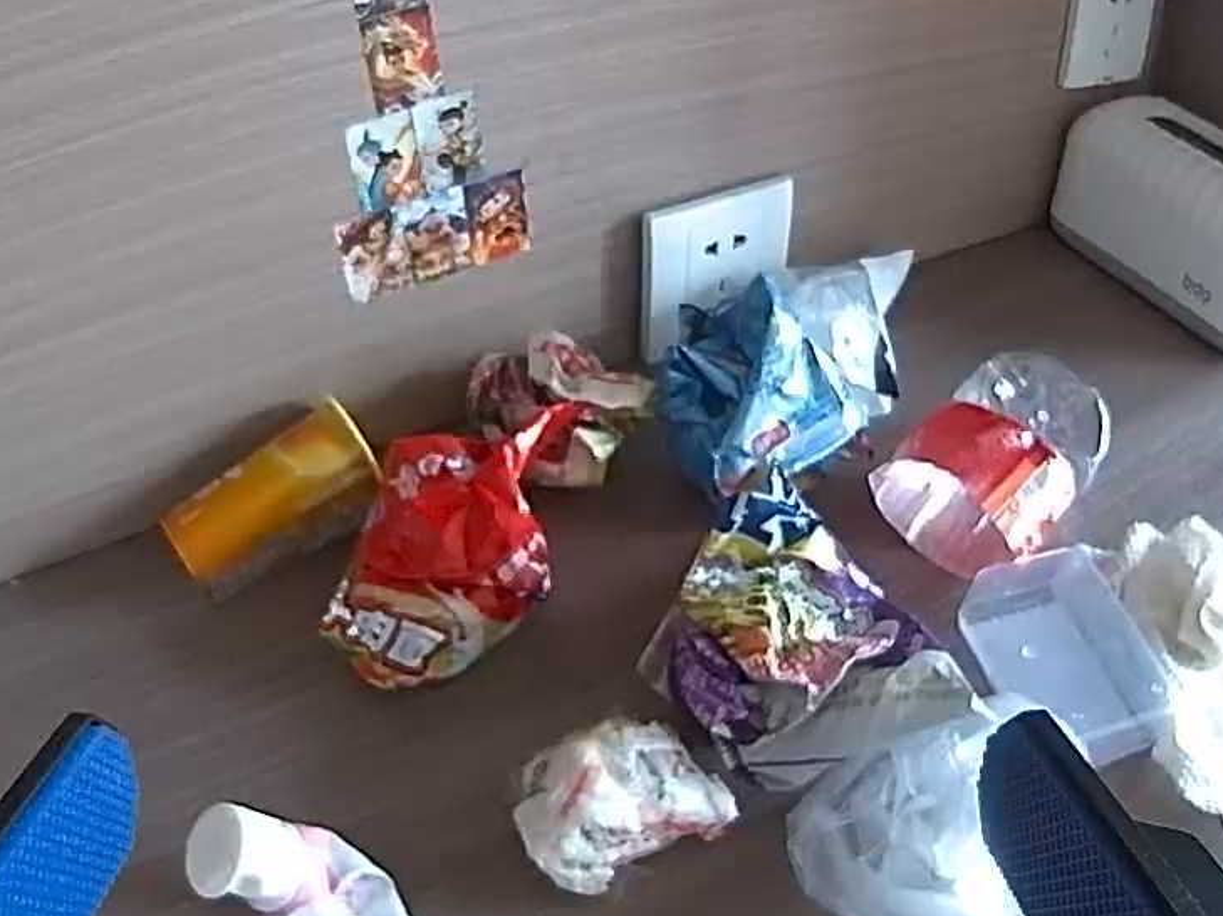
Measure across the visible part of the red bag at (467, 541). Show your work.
Actual span ≈ 7.1 cm
Opposite edges: (373, 505), (550, 574)
Apparent span = √((550 − 373)² + (574 − 505)²) = 190 px
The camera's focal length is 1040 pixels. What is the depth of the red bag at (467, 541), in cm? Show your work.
Depth = focal length × actual span ÷ apparent span = 1040 × 7.1 ÷ 190 = 38.9 cm
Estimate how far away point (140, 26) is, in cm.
31.3
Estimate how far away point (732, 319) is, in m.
0.418
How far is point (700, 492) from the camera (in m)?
0.443
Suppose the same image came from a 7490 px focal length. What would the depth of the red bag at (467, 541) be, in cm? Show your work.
Depth = focal length × actual span ÷ apparent span = 7490 × 7.1 ÷ 190 = 279.9 cm
